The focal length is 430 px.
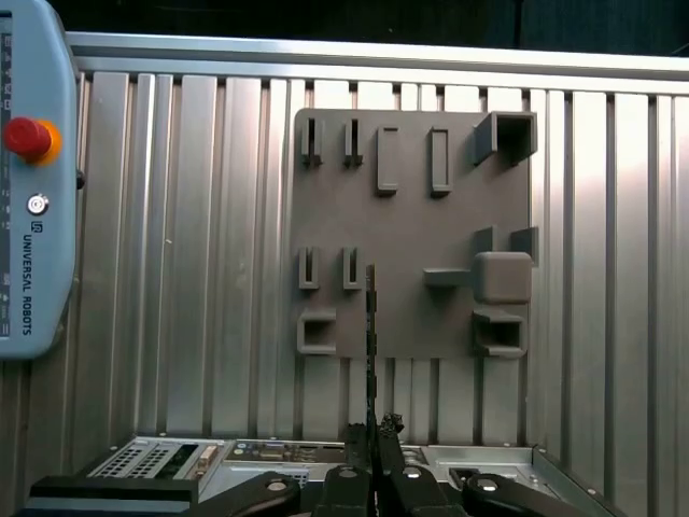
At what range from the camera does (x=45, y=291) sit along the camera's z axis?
0.33 m

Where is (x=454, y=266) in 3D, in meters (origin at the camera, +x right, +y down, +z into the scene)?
(0.097, 0.002, 0.371)

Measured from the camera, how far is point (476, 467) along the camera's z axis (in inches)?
13.74

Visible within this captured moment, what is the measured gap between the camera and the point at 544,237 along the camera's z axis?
15.00 inches

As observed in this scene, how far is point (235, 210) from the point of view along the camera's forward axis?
1.229 feet

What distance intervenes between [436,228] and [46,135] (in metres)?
0.32

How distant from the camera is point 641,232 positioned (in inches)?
15.15

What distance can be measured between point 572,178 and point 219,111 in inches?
12.76

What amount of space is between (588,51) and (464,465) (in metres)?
1.33

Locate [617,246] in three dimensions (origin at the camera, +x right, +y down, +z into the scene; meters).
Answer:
(0.249, -0.017, 0.384)

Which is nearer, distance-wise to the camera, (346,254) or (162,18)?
(346,254)

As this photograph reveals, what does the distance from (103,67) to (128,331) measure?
0.24 metres

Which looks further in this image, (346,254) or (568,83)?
(568,83)

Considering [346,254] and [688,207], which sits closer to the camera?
[346,254]

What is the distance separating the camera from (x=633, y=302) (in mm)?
382

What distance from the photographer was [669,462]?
14.84 inches

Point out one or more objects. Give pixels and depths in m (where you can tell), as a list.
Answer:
- teach pendant [32, 215]: 0.333 m
- stick [371, 317]
- plate [409, 226]: 0.372 m

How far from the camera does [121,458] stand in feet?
1.03
